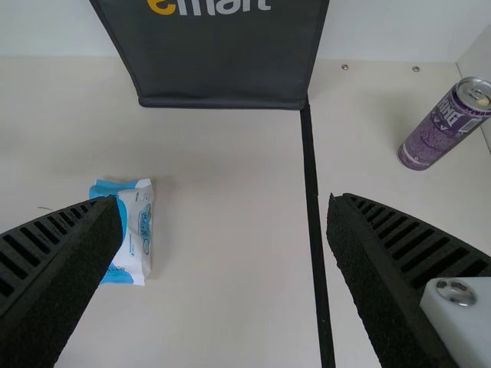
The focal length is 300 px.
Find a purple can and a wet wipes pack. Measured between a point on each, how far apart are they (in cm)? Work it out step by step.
Purple can: at (464, 107), depth ≈ 36.3 cm
Wet wipes pack: at (130, 264), depth ≈ 38.6 cm
Gap across the image ≈ 45.9 cm
Depth gap = 38.6 − 36.3 = 2.3 cm
Distance = √(gap across the image² + depth gap²) = √(45.9² + 2.3²) = 46.0 cm
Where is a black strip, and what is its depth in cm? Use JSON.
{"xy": [316, 243], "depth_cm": 43.8}
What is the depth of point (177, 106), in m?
0.534
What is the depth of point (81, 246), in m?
0.086
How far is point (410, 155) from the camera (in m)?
0.473
